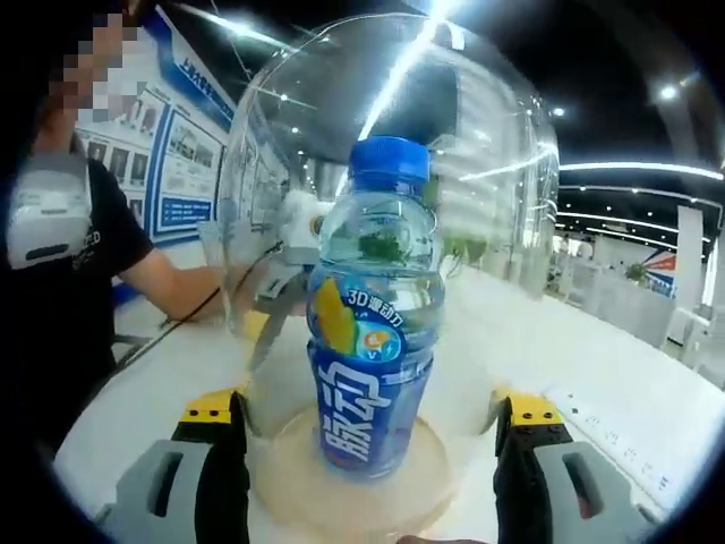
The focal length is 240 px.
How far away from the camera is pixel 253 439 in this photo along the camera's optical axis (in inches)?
6.29

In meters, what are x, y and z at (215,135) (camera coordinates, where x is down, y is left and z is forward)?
(-1.776, 1.922, 2.091)

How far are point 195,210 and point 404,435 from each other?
9.370ft

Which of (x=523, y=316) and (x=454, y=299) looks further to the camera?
(x=454, y=299)

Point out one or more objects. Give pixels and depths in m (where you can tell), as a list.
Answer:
- clear glass cover [499, 203]
- Mizone bottle [375, 329]: 0.091 m
- white bench [634, 385]

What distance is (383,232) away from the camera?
9.4cm

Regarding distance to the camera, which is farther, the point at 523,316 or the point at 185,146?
the point at 185,146

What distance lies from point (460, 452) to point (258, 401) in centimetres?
20.7

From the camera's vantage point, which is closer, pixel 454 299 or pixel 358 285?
pixel 358 285

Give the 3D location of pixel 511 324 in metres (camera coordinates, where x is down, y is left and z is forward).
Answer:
(0.109, -0.338, 0.506)

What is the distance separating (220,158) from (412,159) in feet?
11.15

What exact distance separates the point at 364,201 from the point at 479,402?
26.5 centimetres

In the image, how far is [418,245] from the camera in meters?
0.10

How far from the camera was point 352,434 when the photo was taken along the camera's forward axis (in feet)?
0.36

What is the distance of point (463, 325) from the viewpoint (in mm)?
482

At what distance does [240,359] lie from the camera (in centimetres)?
27.6

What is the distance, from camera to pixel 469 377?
11.59 inches

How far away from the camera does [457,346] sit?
1.284 feet
